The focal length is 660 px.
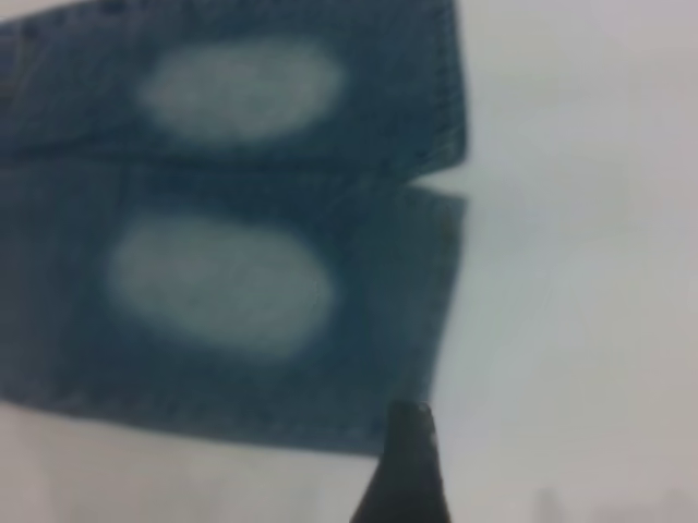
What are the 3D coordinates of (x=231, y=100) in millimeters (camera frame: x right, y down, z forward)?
(-92, -138, 550)

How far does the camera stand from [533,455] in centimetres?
41.2

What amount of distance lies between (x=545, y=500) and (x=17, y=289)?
416mm

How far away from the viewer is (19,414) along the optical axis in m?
0.491

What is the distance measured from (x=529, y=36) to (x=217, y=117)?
0.254 metres

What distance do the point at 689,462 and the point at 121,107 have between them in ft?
1.633

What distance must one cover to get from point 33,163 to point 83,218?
0.079 meters

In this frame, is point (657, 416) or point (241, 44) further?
point (241, 44)

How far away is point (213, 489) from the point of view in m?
0.449

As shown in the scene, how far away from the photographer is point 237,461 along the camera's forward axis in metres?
0.452

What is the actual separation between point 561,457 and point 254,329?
0.220 meters

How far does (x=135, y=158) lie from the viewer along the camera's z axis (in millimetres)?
547

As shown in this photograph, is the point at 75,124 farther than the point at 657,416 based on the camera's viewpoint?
Yes

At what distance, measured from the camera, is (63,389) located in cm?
49.1

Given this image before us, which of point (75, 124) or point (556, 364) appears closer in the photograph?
point (556, 364)

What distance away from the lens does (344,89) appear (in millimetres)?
532

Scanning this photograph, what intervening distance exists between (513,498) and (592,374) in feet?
0.301

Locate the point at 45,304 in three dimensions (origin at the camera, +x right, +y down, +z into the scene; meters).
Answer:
(-0.230, 0.029, 0.518)

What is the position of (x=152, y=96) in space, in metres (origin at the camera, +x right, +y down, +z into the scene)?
(-0.162, -0.145, 0.567)

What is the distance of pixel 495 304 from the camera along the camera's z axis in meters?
0.447

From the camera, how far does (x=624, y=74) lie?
1.581 ft
